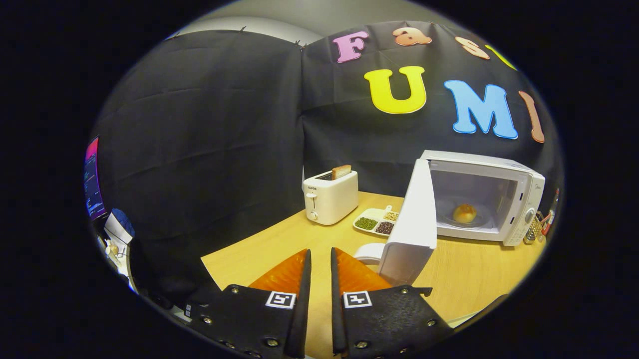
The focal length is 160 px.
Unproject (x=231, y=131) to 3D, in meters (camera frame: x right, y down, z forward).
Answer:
(-0.415, -0.283, 0.615)

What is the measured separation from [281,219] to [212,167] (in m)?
0.520

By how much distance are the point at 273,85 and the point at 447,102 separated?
0.881 m

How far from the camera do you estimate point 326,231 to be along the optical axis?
488 millimetres

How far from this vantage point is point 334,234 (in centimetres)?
47.0

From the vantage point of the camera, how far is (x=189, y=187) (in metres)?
0.508

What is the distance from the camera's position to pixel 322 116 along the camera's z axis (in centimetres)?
86.8

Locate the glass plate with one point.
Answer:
[479, 219]

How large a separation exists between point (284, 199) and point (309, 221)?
41.0 centimetres

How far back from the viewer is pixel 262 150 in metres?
0.765

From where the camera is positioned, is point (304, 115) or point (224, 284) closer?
point (224, 284)

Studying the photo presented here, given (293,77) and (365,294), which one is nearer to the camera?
(365,294)

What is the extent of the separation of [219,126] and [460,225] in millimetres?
960

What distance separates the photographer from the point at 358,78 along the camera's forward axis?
0.681 metres

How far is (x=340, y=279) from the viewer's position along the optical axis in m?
0.091

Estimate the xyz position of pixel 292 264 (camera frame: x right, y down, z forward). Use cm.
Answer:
(-2.4, 6.9, 11.0)

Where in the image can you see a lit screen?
(92, 179)

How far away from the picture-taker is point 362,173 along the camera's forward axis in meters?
0.832

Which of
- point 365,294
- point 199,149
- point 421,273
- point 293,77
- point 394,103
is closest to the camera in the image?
point 365,294
